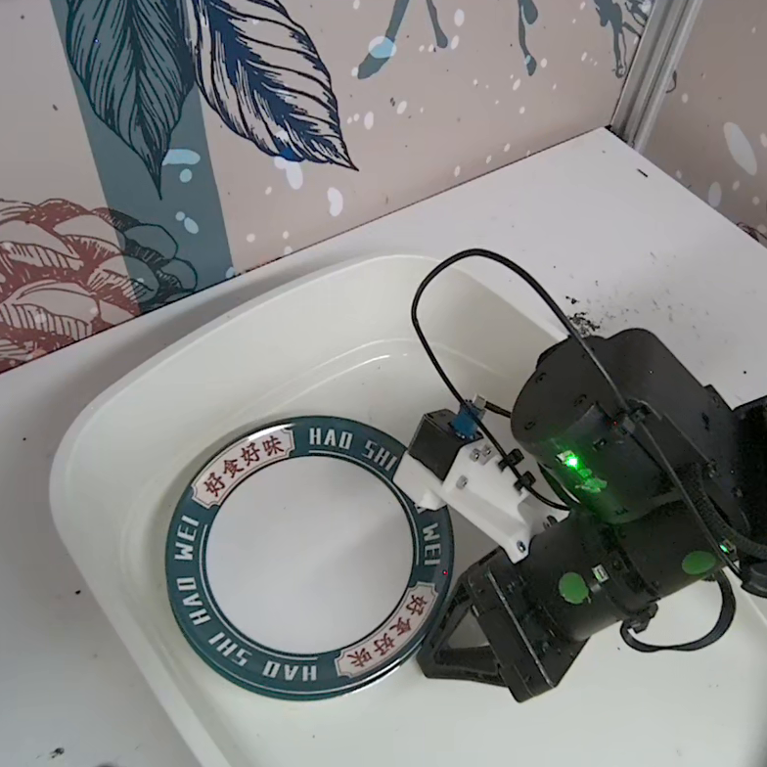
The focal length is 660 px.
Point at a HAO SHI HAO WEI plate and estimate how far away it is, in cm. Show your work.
Location: (302, 551)
Edges: (228, 444), (383, 674)
Span in the image = √((383 − 228)² + (674 − 444)²) = 277 px
True span ≈ 17.7 cm
Depth = focal length × true span / span in the image = 660 × 17.7 / 277 = 42.2 cm
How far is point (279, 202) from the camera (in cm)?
59.3
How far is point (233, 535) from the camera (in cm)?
42.4
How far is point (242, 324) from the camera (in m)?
0.442
